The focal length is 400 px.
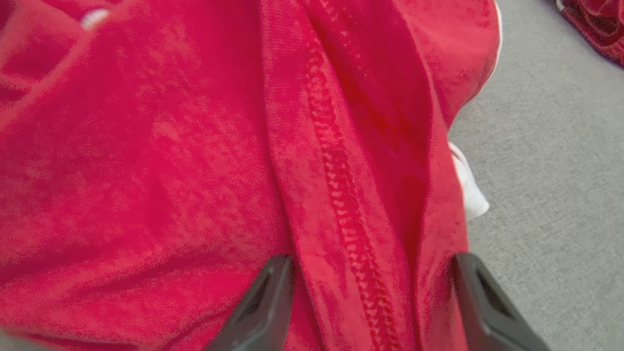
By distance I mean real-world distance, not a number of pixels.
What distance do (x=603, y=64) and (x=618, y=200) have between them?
18.2cm

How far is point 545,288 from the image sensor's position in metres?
0.163

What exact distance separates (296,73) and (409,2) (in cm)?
8.8

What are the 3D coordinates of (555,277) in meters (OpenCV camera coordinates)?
(0.113, 0.047, 0.168)

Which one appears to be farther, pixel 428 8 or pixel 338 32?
pixel 428 8

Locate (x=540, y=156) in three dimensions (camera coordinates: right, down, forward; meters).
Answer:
(0.129, -0.011, 0.212)

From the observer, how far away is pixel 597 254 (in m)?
0.185

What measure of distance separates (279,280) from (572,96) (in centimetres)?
27.4

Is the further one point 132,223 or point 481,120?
point 481,120

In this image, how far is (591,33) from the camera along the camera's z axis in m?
0.351

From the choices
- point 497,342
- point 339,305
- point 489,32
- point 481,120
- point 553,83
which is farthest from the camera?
point 553,83

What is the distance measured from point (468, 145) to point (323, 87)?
0.407 ft

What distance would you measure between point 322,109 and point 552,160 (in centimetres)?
17.6

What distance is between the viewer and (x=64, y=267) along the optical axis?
0.300ft

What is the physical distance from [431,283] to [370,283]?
15mm

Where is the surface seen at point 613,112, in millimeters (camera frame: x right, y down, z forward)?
(229, -50, 276)

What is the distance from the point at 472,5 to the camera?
0.557 feet

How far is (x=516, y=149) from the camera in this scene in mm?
209

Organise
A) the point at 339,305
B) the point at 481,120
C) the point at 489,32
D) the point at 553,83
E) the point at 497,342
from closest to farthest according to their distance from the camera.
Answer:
the point at 497,342, the point at 339,305, the point at 489,32, the point at 481,120, the point at 553,83

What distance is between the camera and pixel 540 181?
0.199 metres

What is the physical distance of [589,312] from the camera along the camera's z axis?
6.47 inches

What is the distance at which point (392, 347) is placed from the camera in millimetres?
91

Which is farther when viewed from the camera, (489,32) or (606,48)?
(606,48)
